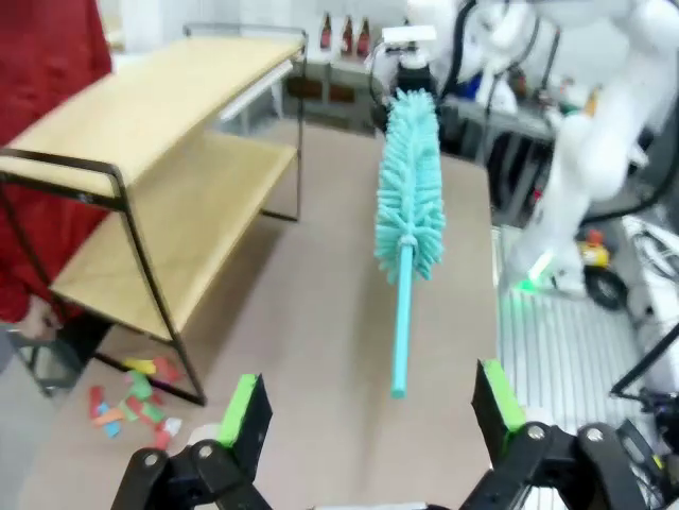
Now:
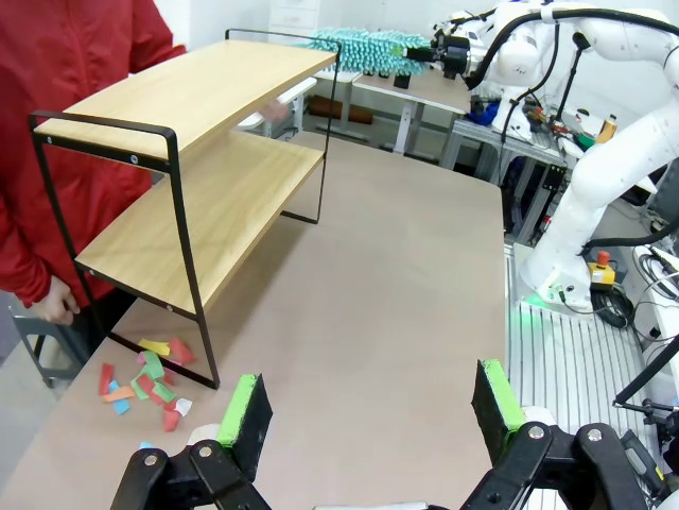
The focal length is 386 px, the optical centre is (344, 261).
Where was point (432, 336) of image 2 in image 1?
[420, 335]
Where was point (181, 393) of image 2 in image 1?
[170, 412]
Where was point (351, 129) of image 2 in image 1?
[333, 108]
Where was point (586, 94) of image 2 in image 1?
[571, 61]
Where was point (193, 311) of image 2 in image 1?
[170, 338]
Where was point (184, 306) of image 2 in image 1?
[160, 332]
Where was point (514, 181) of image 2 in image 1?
[500, 155]
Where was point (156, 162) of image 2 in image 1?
[105, 199]
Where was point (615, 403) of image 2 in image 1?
[612, 393]
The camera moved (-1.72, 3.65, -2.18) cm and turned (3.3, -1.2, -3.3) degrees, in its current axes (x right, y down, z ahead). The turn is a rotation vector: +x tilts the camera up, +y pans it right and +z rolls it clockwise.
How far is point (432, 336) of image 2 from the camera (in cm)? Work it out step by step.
Match in image 1: (420, 335)
Lens distortion: small
Corrected for the turn = (420, 335) rotated by (-3.3, 1.2, 3.3) degrees = (424, 363)
Parallax in y = 363 - 336 = 27 px
Pixels from centre = 363 - 261 = 102 px
Depth = (focal length · move down - pixels from centre · move ahead) / parallax = (386 · 3.65 - 102 · (-2.18)) / 27 = (1408.9 - (-222.36)) / 27 = 1631.26 / 27 = 60.4 cm
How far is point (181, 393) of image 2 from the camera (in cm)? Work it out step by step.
Match in image 1: (170, 412)
Lens distortion: too large to triangulate
Estimated depth ≈ 46.8 cm
